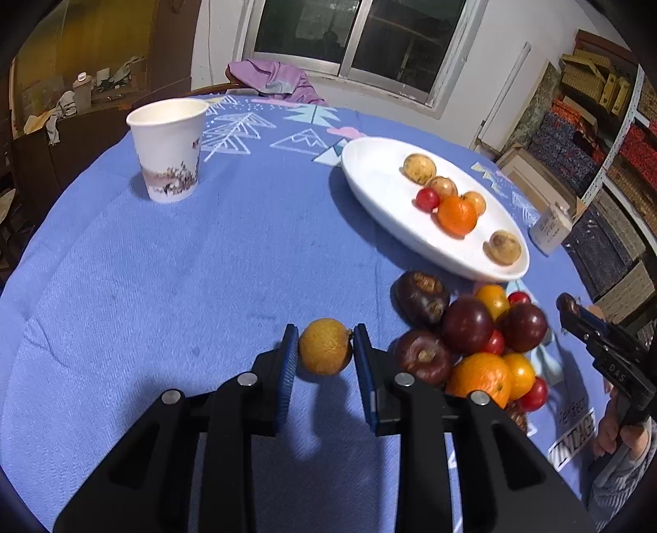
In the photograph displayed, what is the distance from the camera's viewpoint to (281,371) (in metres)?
0.083

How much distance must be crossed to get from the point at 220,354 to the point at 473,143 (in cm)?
171.6

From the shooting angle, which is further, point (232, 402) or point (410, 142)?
point (410, 142)

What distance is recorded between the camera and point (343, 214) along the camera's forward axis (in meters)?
0.236

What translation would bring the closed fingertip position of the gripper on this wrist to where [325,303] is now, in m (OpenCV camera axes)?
(0.001, -0.012, 0.039)

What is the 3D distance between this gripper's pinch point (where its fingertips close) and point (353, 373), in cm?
3.5

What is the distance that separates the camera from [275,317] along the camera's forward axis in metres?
0.154

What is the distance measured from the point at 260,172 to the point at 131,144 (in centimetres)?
20.8

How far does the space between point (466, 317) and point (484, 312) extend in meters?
0.015

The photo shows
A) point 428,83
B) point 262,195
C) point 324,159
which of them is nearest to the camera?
point 262,195

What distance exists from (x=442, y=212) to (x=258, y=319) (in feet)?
0.685

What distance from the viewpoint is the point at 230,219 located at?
0.198 metres

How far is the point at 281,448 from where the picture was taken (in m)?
0.105

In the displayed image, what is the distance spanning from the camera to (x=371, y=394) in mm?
73

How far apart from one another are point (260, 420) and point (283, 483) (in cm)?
7.2

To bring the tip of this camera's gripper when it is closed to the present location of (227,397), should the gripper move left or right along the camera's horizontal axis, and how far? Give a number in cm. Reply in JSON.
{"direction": "left", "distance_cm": 2.9}

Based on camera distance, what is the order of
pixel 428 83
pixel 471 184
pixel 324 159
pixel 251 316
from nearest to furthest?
1. pixel 251 316
2. pixel 324 159
3. pixel 471 184
4. pixel 428 83

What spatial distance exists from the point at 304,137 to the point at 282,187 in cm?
14.5

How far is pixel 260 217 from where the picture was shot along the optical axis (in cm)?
20.8

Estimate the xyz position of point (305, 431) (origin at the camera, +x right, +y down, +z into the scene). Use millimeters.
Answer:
(-10, 86, 114)

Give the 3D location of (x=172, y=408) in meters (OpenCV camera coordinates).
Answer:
(-0.045, 0.041, 0.056)

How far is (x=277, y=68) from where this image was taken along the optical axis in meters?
0.770

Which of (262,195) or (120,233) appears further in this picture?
(262,195)

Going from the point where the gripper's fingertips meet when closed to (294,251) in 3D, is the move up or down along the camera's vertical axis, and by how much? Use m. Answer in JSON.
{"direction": "up", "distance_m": 0.049}

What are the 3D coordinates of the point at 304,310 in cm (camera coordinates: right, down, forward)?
(-1.3, 2.6, 16.2)

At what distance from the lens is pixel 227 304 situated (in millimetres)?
150

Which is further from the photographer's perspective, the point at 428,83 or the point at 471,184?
the point at 428,83
